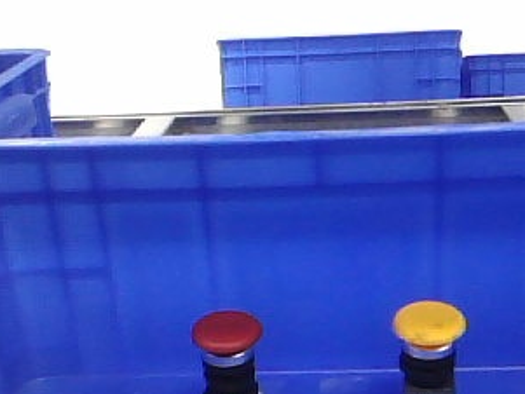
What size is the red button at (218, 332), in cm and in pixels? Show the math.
Physical size ~ 3.7 cm
Edges: (192, 332), (260, 332)
Size in pixels = 260 - 192 = 68 px
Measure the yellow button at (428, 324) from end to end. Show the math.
Physical size ~ 3.8 cm
Edges: (393, 324), (466, 324)
Size in pixels = 466 - 393 = 73 px
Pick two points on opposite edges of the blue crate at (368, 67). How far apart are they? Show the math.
Physical size ~ 42.0 cm
Edges: (223, 74), (460, 64)
Size in pixels = sqrt((460 - 223)**2 + (74 - 64)**2) = 237 px
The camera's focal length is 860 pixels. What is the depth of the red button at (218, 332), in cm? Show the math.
Depth = focal length * physical size / size in pixels = 860 * 3.7 / 68 = 46.8 cm
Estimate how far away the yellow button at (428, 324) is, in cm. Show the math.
Depth = focal length * physical size / size in pixels = 860 * 3.8 / 73 = 44.8 cm
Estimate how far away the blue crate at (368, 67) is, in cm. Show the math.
Depth = focal length * physical size / size in pixels = 860 * 42.0 / 237 = 152.4 cm
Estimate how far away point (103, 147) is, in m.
0.501
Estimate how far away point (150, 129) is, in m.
1.113
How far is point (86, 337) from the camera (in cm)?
55.3
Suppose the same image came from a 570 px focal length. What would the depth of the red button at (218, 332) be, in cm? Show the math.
Depth = focal length * physical size / size in pixels = 570 * 3.7 / 68 = 31.0 cm
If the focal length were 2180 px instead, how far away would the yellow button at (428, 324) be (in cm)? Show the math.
Depth = focal length * physical size / size in pixels = 2180 * 3.8 / 73 = 113.5 cm
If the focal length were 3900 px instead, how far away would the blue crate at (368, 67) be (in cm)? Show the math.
Depth = focal length * physical size / size in pixels = 3900 * 42.0 / 237 = 691.1 cm
